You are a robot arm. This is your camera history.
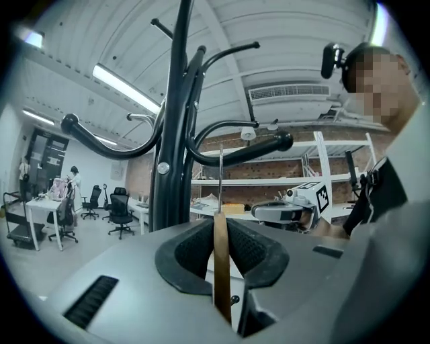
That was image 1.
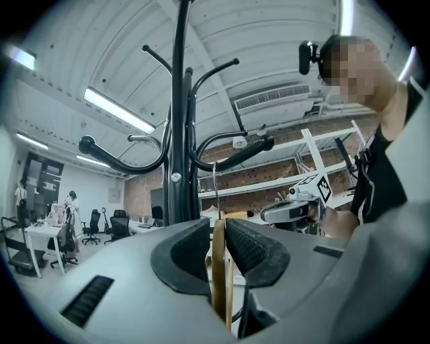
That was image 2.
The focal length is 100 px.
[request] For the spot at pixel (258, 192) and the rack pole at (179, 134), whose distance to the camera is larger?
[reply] The spot at pixel (258, 192).
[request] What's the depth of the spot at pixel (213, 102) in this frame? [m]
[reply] 1.56 m.
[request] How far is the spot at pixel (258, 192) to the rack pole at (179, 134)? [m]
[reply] 1.82 m.
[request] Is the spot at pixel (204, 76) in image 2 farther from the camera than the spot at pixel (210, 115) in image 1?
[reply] No.
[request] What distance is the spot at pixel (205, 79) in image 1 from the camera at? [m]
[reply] 1.22 m.
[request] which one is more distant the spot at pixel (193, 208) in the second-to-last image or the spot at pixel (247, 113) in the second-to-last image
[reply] The spot at pixel (247, 113) in the second-to-last image.
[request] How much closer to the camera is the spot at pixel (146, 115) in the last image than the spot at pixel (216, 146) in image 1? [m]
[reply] 0.72 m.
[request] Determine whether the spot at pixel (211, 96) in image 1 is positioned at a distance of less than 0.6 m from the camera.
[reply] No.
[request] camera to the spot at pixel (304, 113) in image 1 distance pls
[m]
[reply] 1.26 m.
